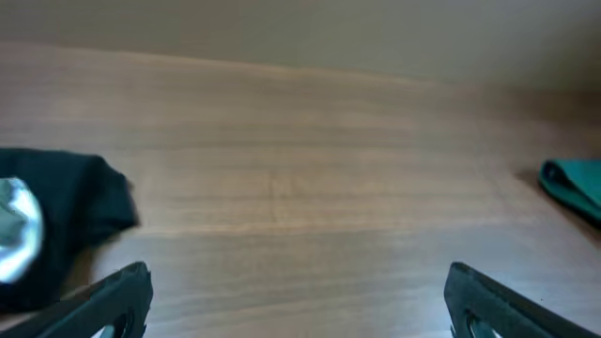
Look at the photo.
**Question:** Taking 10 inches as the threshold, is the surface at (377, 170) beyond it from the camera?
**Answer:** Yep.

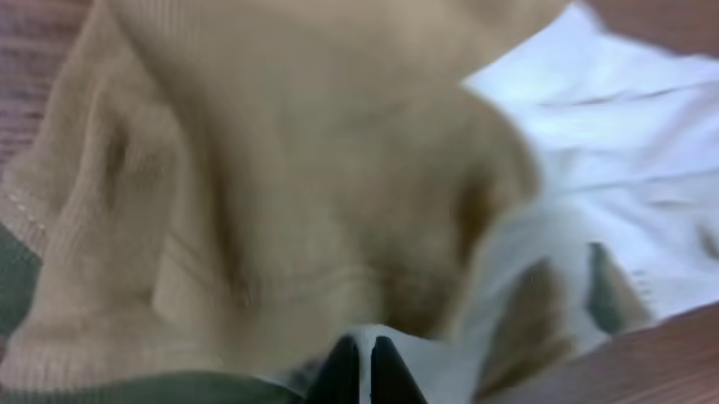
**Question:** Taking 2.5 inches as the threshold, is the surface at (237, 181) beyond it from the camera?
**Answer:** Yep.

